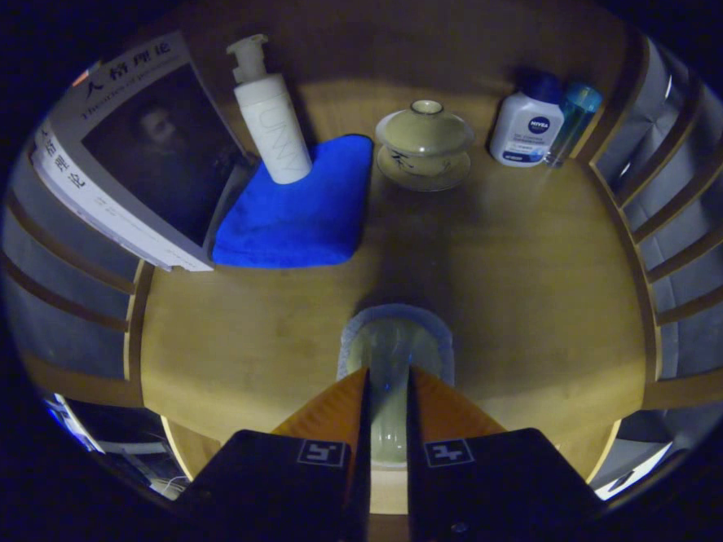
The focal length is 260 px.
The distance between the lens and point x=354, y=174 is 22.8 centimeters.
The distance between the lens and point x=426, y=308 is 18.3 centimeters.
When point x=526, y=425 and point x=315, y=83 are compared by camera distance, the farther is point x=315, y=83.
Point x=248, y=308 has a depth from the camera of 20.5 centimeters.
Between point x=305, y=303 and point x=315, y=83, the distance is 22.1 centimeters.
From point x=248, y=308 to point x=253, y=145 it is 20.6 centimeters.
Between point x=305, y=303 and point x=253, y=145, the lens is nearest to point x=305, y=303.
